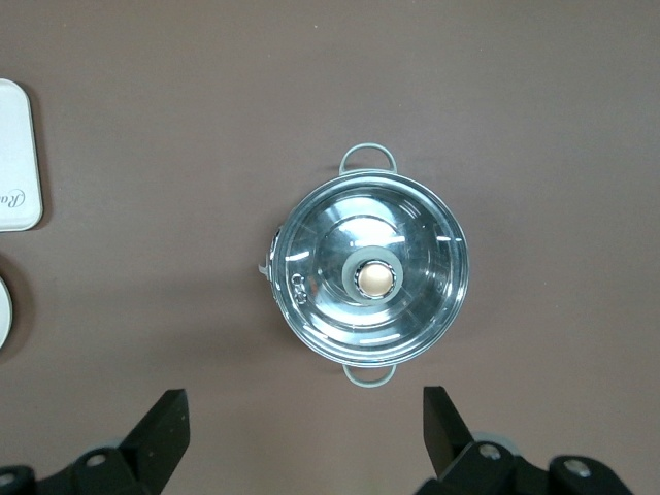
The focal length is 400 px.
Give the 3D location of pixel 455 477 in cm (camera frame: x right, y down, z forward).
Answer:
(2.9, 5.4, 9.3)

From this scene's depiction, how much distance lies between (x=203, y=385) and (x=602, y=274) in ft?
2.138

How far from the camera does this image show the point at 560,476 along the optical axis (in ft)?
0.304

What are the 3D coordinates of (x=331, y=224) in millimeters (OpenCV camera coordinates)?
(-1, -33, 527)

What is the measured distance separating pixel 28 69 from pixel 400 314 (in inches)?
25.47

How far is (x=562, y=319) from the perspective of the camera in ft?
2.047

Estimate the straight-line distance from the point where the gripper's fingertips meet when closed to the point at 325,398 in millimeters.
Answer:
505

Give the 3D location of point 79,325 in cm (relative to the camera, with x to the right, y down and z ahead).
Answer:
(-39.8, 12.0, 62.4)

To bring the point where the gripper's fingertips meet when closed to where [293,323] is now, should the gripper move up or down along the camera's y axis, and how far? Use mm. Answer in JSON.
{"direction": "down", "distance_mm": 33}

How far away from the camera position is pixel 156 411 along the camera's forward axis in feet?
0.425

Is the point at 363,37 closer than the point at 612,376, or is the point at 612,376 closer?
the point at 363,37

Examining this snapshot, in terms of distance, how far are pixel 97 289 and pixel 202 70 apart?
14.64 inches

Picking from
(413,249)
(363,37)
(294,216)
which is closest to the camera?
(294,216)

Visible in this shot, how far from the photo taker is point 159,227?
609 millimetres

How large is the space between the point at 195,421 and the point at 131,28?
609 mm

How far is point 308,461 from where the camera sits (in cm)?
64.5

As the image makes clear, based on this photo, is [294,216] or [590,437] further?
[590,437]

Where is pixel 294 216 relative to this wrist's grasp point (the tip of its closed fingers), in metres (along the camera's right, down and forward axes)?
(-0.036, -0.100, 0.325)

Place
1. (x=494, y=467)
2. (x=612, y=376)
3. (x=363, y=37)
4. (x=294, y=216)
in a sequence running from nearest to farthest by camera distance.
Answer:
(x=494, y=467) → (x=294, y=216) → (x=363, y=37) → (x=612, y=376)

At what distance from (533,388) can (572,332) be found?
10.8cm

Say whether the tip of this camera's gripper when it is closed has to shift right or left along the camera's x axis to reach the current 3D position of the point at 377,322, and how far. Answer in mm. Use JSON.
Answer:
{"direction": "right", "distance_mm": 71}

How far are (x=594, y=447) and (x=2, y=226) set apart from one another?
1000 millimetres

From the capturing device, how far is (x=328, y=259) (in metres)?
0.522

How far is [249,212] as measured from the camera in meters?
0.607

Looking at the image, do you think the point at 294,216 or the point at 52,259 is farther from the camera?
the point at 52,259

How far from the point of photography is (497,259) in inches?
24.21

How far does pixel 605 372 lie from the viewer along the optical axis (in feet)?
2.074
